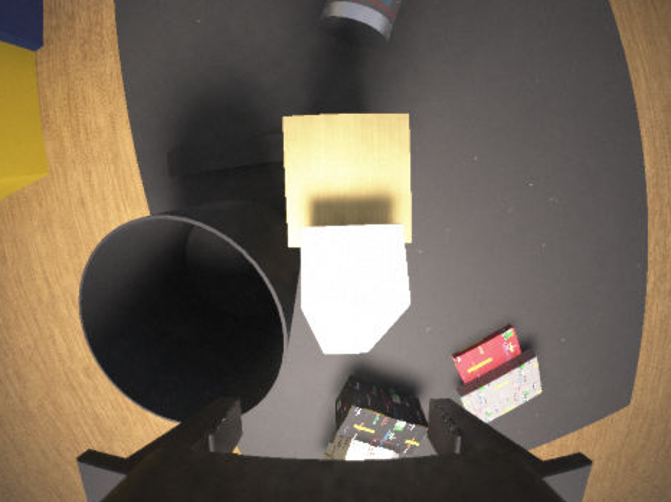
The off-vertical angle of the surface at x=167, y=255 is 2°.
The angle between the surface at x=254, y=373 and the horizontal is 88°.
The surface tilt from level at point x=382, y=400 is 90°.
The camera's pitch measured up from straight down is 12°.
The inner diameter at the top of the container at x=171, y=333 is 0.13 meters.
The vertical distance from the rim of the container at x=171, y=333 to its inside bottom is 0.17 meters.
